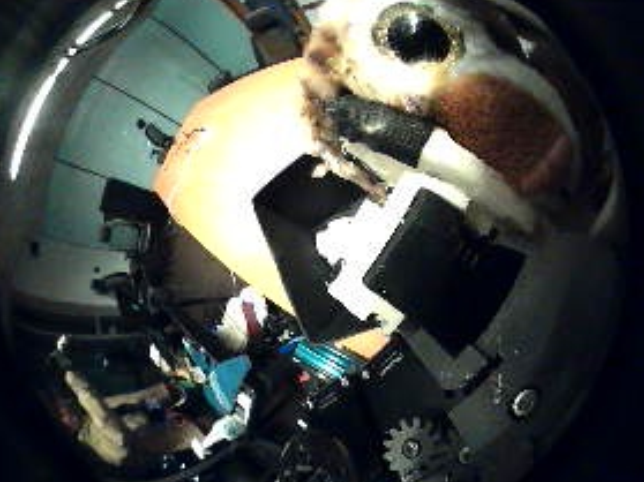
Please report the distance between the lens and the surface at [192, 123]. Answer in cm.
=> ~125.1 centimeters
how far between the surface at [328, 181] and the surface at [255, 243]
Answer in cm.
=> ~41.0 centimeters
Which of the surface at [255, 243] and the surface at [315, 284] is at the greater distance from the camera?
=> The surface at [255, 243]
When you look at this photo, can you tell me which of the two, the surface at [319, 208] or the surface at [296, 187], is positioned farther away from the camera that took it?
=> The surface at [319, 208]
